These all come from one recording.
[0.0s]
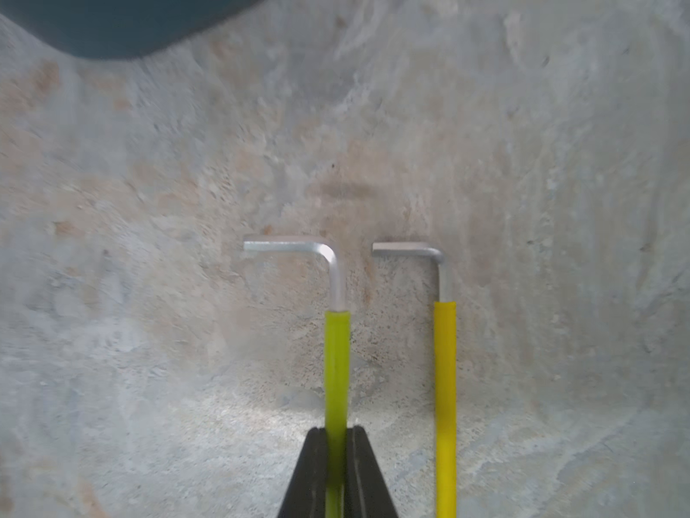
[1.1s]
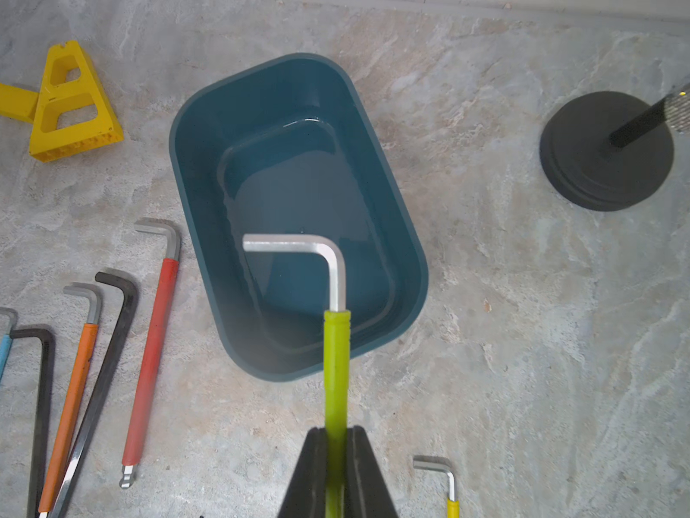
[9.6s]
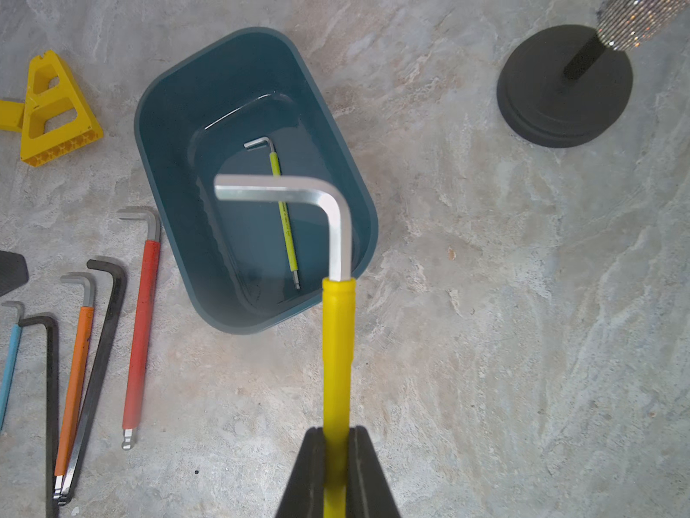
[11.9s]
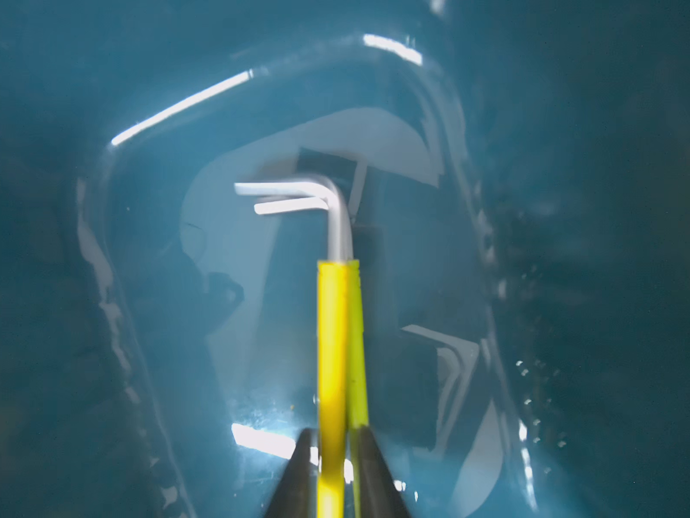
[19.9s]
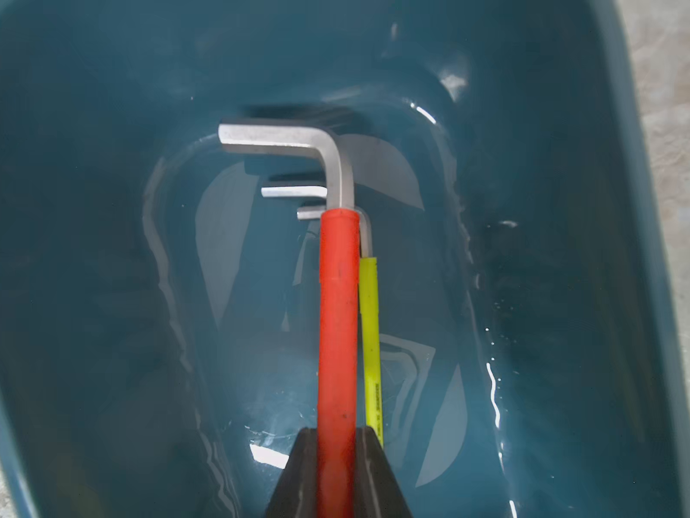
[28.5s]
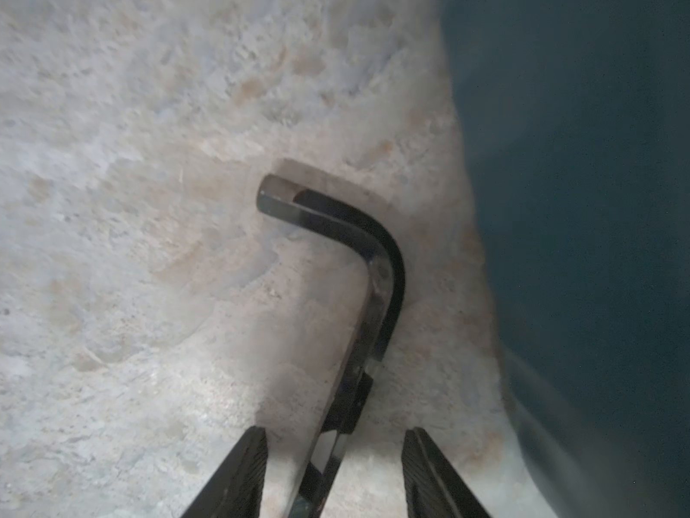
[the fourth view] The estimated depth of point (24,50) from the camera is 75 mm.
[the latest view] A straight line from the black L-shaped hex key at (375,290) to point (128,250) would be 76 mm long.
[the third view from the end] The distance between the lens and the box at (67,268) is 98 mm.
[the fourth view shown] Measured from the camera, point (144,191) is 105 mm away.
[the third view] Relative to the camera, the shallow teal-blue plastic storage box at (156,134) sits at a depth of 289 mm.
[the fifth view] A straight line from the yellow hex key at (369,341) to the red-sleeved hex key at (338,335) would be 50 mm long.
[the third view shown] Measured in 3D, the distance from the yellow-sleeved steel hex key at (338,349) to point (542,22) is 402 mm.
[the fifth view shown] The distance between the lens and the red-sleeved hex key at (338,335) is 82 mm.
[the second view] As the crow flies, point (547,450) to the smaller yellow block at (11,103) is 659 mm.
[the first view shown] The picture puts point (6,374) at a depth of 129 mm.
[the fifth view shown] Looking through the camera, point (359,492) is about 71 mm away.
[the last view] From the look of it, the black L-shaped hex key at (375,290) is 90 mm from the camera.
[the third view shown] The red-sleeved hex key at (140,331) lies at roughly 294 mm from the camera.
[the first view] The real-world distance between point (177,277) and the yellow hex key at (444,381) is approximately 131 mm.
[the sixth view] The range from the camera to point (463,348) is 95 mm.
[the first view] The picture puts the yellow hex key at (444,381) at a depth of 132 mm.
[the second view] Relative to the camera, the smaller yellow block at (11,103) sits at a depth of 334 mm.
